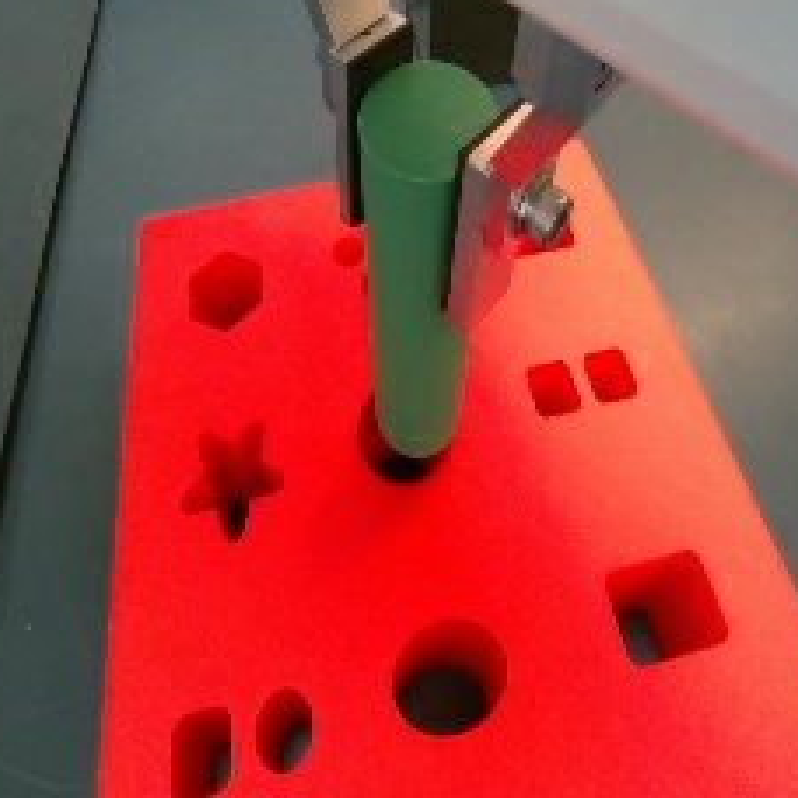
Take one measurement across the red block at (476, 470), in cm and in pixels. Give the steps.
True size ≈ 23.1 cm
Edges: (124, 470), (736, 470)
Apparent size = 736 - 124 = 612 px
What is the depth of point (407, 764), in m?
0.163
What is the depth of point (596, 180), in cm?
27.5
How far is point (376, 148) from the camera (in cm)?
12.1
